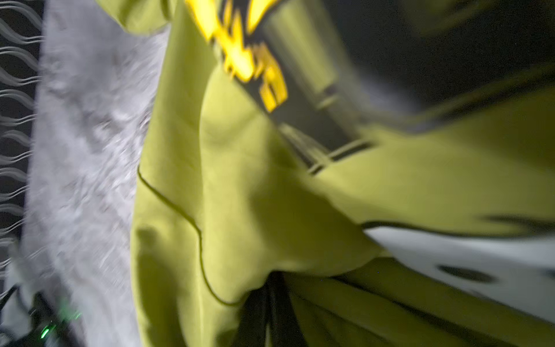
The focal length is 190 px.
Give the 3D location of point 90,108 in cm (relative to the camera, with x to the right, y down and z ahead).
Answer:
(-27.5, -8.8, 30.0)

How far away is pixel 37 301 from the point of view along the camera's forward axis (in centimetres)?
37.1

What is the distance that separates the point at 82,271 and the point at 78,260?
0.064ft

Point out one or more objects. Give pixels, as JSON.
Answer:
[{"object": "jacket", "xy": [239, 210]}]

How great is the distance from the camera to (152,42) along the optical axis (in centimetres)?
23.3

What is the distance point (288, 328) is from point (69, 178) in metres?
0.440

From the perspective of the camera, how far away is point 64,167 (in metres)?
0.342

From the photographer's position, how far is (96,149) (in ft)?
0.957

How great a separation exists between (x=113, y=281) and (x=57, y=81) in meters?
0.357

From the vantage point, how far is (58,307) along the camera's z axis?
349 mm

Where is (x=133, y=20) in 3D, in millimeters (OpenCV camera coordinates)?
(-154, -160, 222)

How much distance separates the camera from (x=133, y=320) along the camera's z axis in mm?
247

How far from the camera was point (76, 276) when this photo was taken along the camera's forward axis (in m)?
0.319

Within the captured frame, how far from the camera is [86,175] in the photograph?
12.02 inches

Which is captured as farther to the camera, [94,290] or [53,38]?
[53,38]

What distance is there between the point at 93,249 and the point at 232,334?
0.325m

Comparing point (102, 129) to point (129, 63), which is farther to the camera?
point (102, 129)

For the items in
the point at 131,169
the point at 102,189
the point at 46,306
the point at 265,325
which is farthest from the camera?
the point at 46,306
